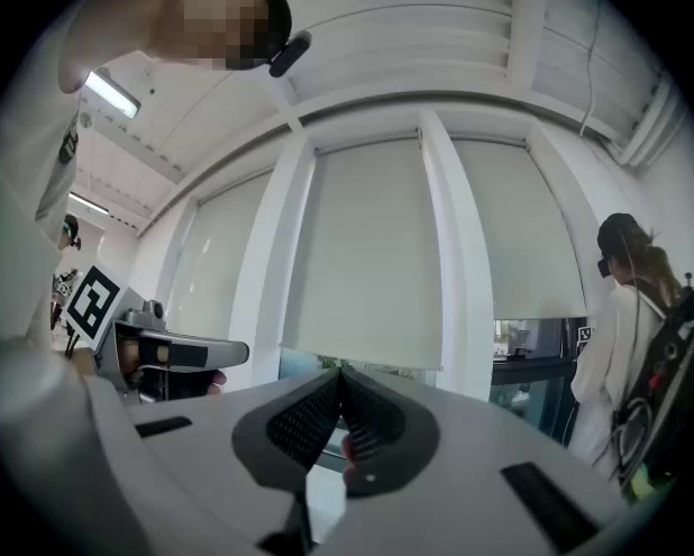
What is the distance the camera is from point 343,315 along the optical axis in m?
0.739

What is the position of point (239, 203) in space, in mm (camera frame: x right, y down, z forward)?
(-953, -667, 1298)

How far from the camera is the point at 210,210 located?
1.494 m

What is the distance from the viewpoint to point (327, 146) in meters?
1.091

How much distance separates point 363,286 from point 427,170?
0.752 metres

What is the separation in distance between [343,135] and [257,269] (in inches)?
42.82

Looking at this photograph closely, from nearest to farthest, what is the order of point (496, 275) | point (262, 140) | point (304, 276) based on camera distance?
1. point (496, 275)
2. point (304, 276)
3. point (262, 140)

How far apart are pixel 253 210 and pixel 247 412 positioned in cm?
145.8

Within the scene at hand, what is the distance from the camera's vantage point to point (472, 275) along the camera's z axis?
452mm

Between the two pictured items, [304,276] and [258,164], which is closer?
[304,276]

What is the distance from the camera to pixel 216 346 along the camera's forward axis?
121 mm

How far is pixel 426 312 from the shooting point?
25.19 inches

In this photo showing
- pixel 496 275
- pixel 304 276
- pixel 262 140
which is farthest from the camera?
pixel 262 140

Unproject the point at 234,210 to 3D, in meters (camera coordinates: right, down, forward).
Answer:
(-1.007, -0.610, 1.298)

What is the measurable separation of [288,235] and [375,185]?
1.844 feet

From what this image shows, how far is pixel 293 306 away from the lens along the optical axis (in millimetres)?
826

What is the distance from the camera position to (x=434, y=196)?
0.759m

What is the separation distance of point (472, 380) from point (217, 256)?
1.720m

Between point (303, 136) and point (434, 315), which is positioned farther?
point (303, 136)

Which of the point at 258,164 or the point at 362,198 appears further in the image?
the point at 258,164

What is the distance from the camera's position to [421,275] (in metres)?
0.686

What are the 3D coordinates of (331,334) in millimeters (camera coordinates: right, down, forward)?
(-67, 251, 729)

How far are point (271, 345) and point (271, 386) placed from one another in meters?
0.798
